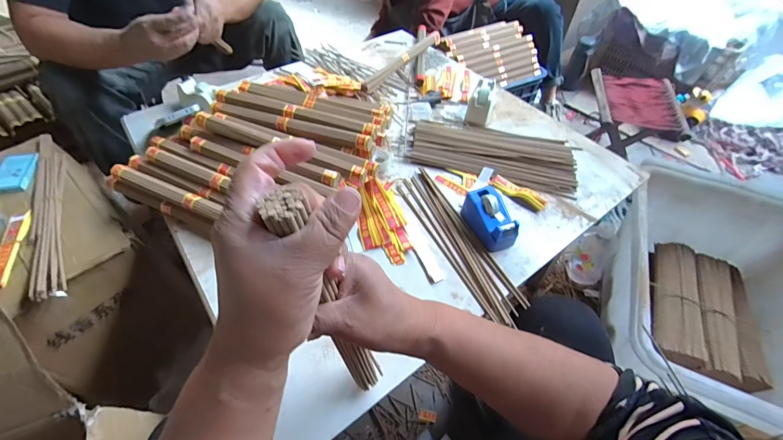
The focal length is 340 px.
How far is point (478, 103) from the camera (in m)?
0.76
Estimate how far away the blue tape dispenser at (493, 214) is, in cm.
56.4
